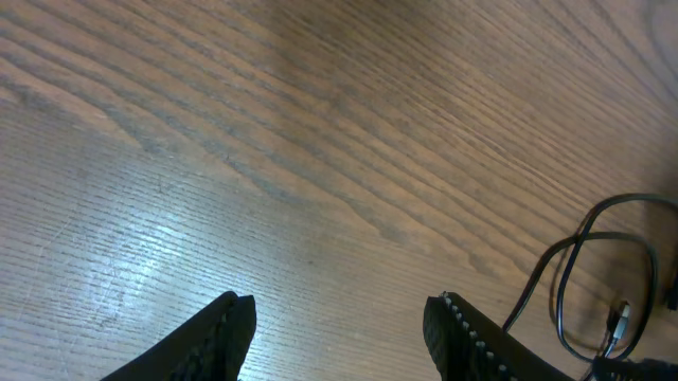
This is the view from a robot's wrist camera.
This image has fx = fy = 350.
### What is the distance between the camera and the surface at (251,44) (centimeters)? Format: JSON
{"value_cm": 20.1}

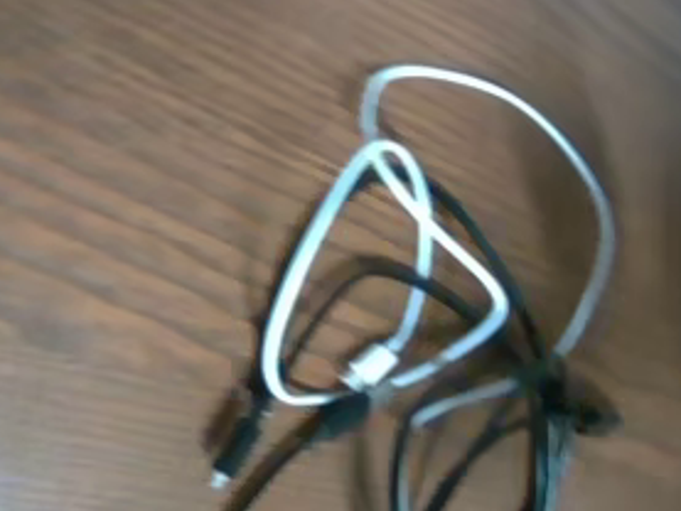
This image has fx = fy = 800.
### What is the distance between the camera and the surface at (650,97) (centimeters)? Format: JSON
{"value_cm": 41.7}

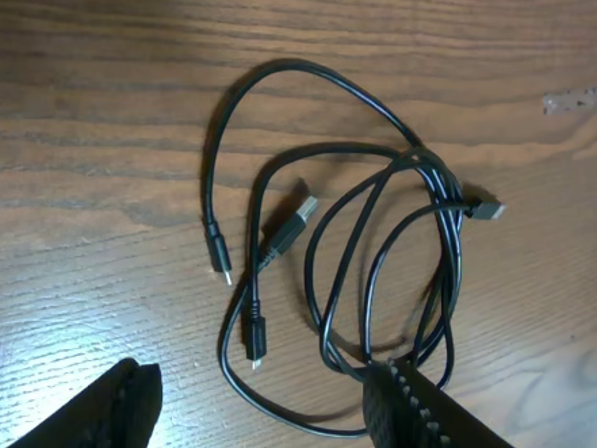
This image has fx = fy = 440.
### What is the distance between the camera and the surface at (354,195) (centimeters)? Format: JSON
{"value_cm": 24.9}

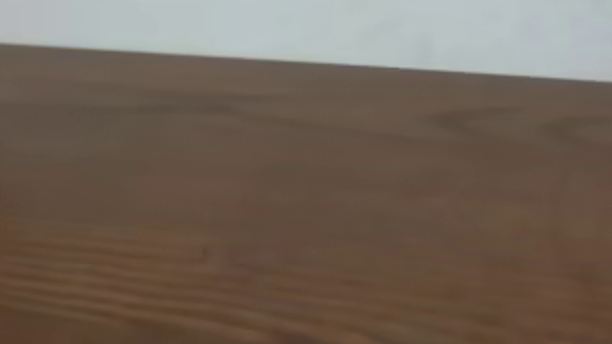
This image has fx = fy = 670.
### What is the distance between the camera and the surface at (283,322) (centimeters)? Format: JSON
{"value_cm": 34.2}

